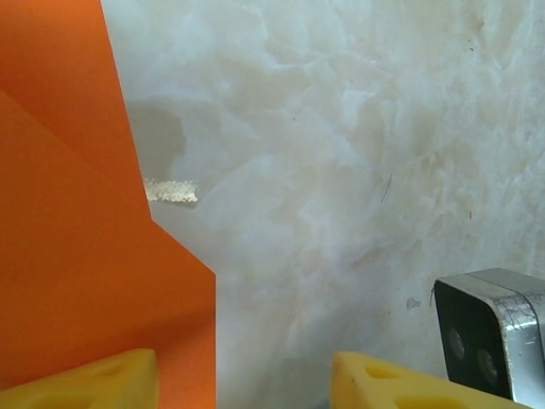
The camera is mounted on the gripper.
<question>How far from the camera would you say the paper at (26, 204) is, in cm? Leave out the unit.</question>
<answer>7.1</answer>
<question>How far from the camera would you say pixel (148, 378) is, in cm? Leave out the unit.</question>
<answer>8.2</answer>
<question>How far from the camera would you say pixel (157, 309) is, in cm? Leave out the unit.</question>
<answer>9.0</answer>
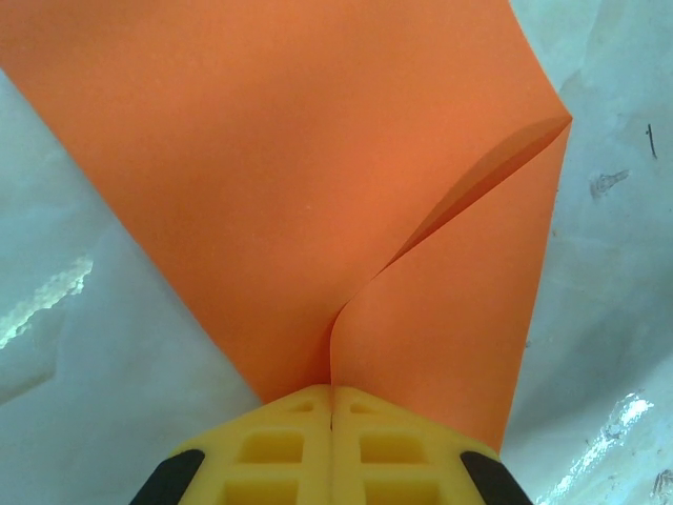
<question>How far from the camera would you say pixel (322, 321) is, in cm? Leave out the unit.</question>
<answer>9.0</answer>
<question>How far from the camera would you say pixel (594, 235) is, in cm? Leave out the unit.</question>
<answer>11.4</answer>
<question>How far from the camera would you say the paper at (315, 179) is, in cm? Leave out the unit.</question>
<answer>8.5</answer>
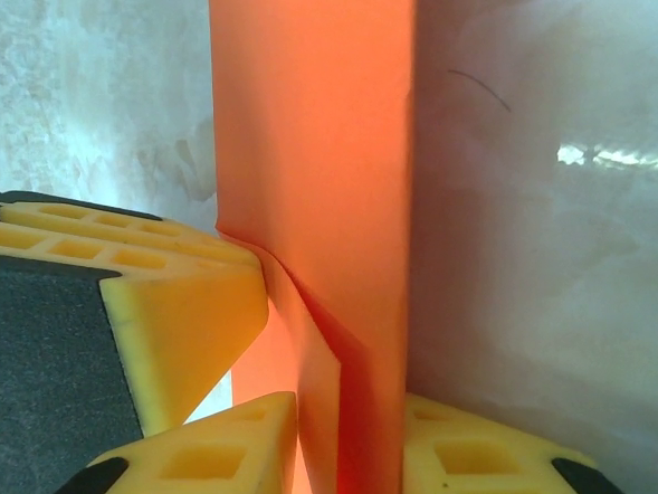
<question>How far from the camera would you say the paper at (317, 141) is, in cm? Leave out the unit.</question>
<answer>8.4</answer>
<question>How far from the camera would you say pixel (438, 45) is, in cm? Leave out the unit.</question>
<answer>7.6</answer>
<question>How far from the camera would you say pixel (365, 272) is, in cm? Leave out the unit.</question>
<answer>7.6</answer>
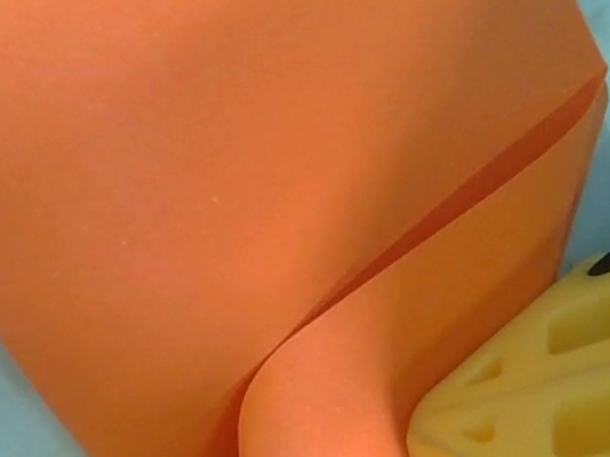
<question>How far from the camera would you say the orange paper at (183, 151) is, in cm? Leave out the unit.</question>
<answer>8.3</answer>
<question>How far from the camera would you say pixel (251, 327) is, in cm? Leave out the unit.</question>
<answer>8.9</answer>
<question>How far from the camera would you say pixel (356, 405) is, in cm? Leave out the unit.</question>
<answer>9.6</answer>
